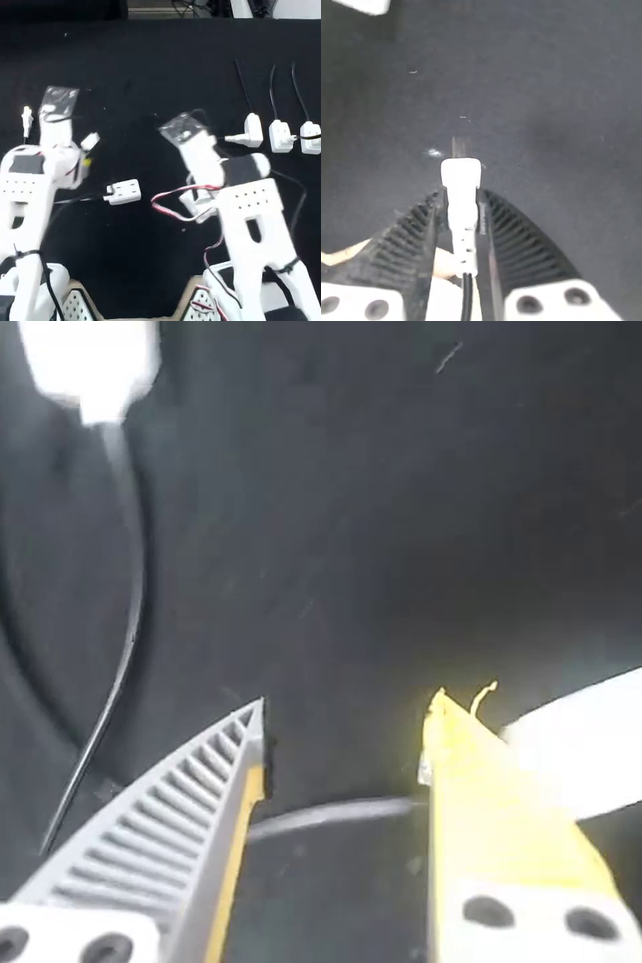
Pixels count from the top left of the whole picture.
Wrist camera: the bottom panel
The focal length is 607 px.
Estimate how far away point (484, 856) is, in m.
0.087
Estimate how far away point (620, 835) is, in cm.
18.1
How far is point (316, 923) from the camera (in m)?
0.185
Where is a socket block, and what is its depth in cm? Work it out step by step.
Pixel: (616, 737)
Edge pixels: (596, 683), (641, 801)
Apparent size = sqrt((641 - 596)^2 + (801 - 683)^2) = 126 px
True size: about 3.3 cm
Depth = focal length * true size / apparent size = 607 * 3.3 / 126 = 15.9 cm
